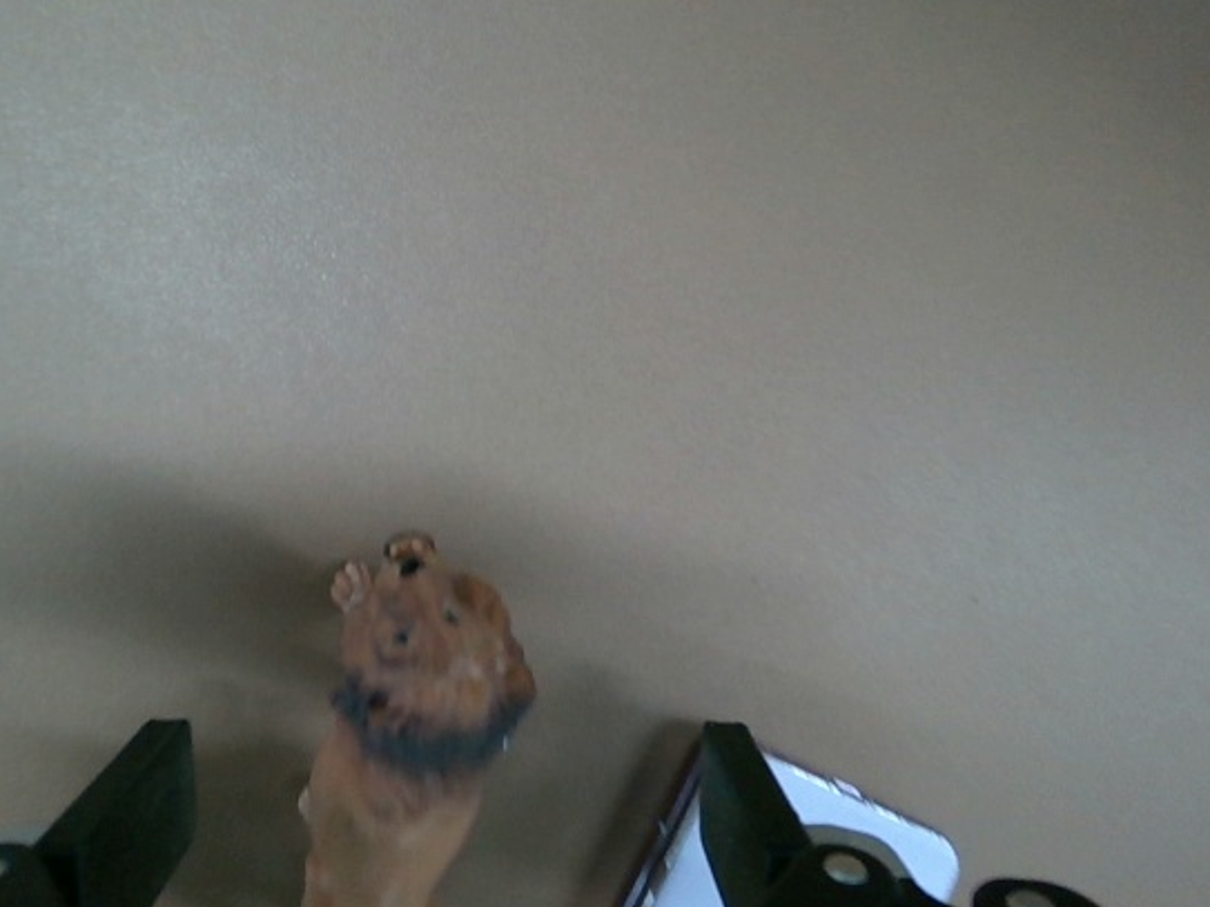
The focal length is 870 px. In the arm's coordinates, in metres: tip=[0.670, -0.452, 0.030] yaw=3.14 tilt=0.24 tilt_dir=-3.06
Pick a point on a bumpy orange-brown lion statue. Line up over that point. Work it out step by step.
Bumpy orange-brown lion statue: at (431, 705)
Spot straight below the gripper: (449, 741)
Gap right in the image ≈ -0.007 m
Gap up in the image ≈ 0.017 m
Image right, in the arm's axes = (cos(yaw), sin(yaw)) = (cos(3.14), sin(3.14)) = (-1.000, 0.002)
Image up, in the arm's axes = (-sin(yaw), cos(yaw)) = (-0.002, -1.000)
Move = gap right × image right + gap up × image up = -0.007 × (-1.000, 0.002) + 0.017 × (-0.002, -1.000) = (0.007, -0.017) m
Goal = tip + move = (0.670, -0.452) + (0.007, -0.017) = (0.677, -0.469) m
Length of the move = √(0.007² + (-0.017)²) = 0.018 m
Lined up to begin with (within 0.02 m)? 0.018 < 0.02, so yes
